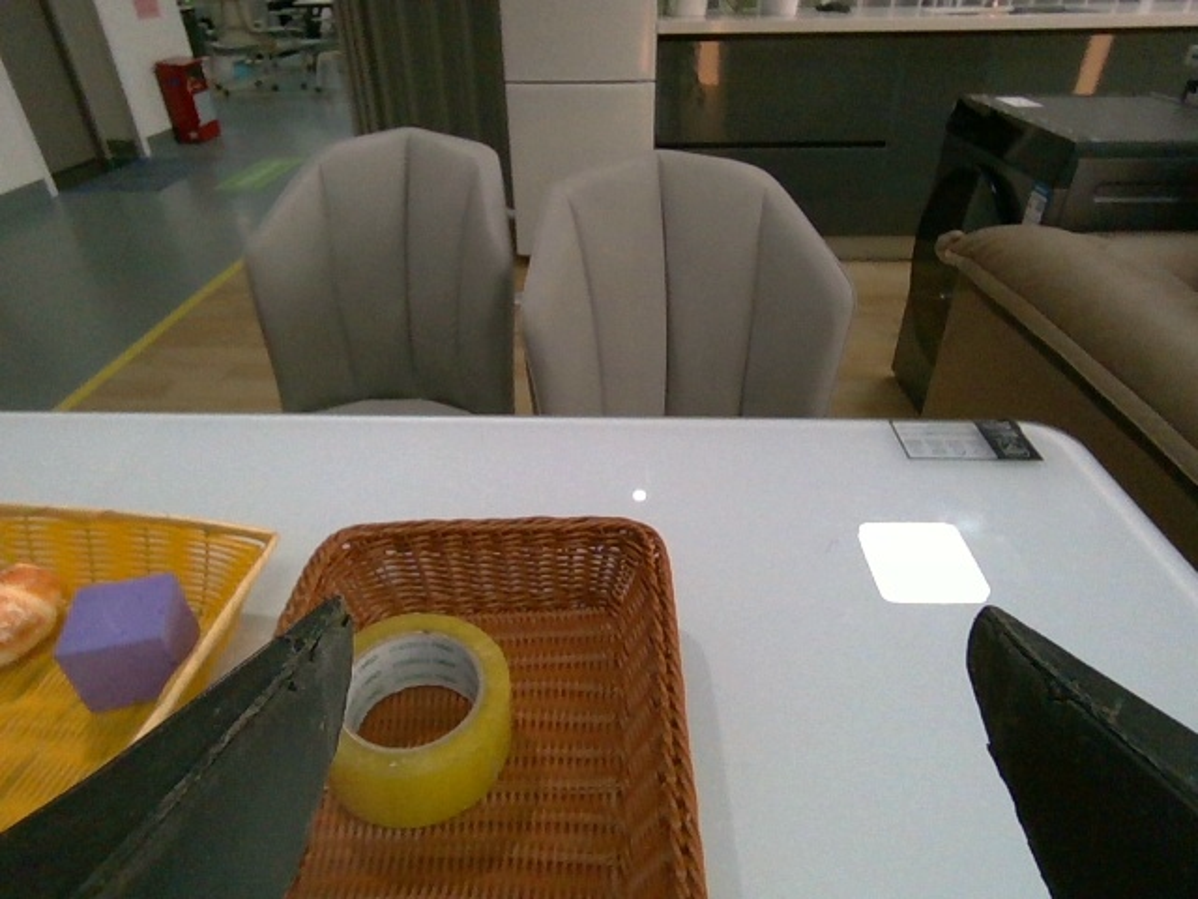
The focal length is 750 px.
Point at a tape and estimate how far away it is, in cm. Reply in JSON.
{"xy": [422, 765], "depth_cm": 39.1}
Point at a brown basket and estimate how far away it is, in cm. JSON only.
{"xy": [478, 536], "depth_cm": 54.2}
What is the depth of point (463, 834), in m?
0.414
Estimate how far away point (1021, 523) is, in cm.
68.3
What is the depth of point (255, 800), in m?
0.077
